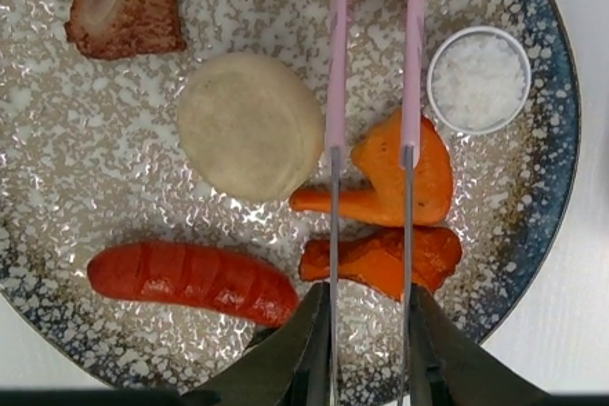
Q1. Question for the scene: gripper goes 200 mm ahead in its facing direction — is the speckled plate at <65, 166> still beyond it? True or false?
A1. False.

Q2. Question for the scene: gripper goes 200 mm ahead in its facing direction — is the food at <249, 118> still beyond it? True or false?
A2. False.

Q3. how far left or right do the fingers have to go to be in line with the food at <249, 118>
A3. Left by 48 mm.

Q4. What is the lateral distance, with direction, from the gripper tips to the speckled plate?
A4. Left by 140 mm.

